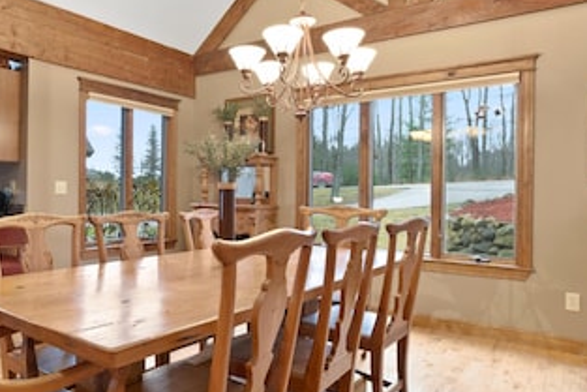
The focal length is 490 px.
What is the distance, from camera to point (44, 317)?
1313 millimetres

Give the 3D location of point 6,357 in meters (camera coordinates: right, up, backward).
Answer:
(-1.16, -0.65, -1.77)

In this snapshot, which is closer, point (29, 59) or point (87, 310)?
point (87, 310)

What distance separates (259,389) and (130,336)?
0.46 meters

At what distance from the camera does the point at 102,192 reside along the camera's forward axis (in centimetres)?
449

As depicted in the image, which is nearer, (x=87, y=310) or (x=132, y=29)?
(x=87, y=310)

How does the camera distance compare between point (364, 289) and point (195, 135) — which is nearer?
point (364, 289)

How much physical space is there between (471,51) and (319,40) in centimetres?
131

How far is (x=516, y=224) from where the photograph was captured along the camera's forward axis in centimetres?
414

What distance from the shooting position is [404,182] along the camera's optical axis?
456 centimetres

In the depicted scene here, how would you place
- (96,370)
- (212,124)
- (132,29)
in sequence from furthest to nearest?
(212,124) > (132,29) > (96,370)

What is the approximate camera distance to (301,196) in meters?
4.88

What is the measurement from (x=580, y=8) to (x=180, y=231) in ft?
12.9

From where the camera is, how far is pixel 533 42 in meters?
4.06

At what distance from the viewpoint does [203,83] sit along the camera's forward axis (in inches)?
212

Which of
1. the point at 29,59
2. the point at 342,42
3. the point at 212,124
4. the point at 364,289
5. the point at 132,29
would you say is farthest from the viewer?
the point at 212,124

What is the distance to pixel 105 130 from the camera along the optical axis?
452 cm

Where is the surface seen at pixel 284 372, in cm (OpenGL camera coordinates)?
(-5, -56, -157)

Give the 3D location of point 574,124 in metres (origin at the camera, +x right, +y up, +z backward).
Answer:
(1.90, 0.50, -3.95)

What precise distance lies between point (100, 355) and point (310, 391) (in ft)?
3.03

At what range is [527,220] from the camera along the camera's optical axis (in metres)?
4.06

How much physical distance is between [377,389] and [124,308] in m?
1.42

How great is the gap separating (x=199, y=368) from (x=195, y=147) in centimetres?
350
